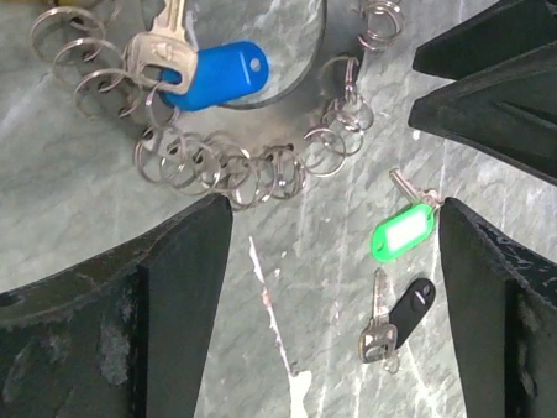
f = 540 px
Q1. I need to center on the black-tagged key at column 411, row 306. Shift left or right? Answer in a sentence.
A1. To reach the black-tagged key at column 411, row 306, the hand has to go right.

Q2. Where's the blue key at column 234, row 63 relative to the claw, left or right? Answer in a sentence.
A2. The blue key at column 234, row 63 is positioned to the gripper's left.

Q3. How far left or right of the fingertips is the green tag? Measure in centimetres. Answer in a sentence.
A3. Centering the tool tip on the green tag calls for a sideways translation of 3.6 cm right.

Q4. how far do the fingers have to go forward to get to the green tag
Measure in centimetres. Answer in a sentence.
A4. Projected onto the approach axis, the distance from the fingertips to the green tag comes to 7.4 cm.

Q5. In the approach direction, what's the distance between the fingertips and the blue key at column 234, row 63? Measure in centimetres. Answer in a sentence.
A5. The approach-axis offset between the TCP and the blue key at column 234, row 63 is 7.7 cm.

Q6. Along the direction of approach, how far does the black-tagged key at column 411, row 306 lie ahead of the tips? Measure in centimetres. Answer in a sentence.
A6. The axial distance from the jaws to the black-tagged key at column 411, row 306 is 4.4 cm.

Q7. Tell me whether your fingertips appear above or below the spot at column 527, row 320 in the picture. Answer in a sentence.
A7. The fingertips appear above the spot at column 527, row 320 in the picture.

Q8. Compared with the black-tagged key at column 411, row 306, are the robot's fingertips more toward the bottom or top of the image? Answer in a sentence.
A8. The robot's fingertips are closer to the top edge than the black-tagged key at column 411, row 306.

